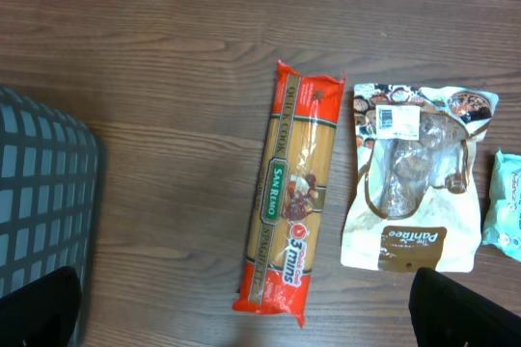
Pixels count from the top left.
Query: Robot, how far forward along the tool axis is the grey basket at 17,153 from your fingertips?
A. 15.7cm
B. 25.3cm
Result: A
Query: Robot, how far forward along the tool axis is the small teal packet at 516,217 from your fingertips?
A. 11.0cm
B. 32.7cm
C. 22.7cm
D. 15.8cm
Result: C
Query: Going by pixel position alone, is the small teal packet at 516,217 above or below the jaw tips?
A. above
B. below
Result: A
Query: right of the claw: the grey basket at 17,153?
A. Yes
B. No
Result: B
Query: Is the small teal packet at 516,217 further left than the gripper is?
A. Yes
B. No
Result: B
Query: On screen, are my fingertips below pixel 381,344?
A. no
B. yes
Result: A
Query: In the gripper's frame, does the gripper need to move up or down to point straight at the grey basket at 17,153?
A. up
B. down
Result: B
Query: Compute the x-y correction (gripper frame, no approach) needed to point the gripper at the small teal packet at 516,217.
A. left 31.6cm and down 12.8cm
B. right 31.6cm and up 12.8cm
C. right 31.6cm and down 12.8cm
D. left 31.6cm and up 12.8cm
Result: C
